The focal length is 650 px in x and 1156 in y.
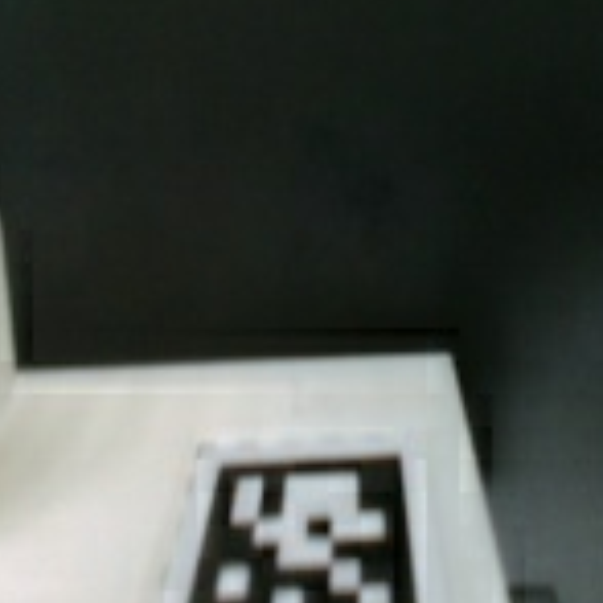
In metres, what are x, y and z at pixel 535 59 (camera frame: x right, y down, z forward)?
(0.031, -0.018, 0.085)

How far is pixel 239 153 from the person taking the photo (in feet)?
0.298

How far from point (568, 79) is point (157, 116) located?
0.056 m

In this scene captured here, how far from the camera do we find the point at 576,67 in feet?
0.277

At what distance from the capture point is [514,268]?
0.294 feet

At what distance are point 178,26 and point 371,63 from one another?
0.026 m

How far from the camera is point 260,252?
0.093 m

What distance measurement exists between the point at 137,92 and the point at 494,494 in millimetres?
61

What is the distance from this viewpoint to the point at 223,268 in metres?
0.094

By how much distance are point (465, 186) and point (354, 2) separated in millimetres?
21

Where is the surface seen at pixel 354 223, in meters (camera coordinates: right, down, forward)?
(0.007, -0.006, 0.091)

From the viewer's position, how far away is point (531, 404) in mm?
93

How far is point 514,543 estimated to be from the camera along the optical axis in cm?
9.7

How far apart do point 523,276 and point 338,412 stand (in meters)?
0.030

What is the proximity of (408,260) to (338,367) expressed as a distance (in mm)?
13

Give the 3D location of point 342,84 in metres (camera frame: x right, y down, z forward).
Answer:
(0.006, -0.017, 0.088)

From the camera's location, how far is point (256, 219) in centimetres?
9.2

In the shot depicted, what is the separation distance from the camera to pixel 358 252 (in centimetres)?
9.1
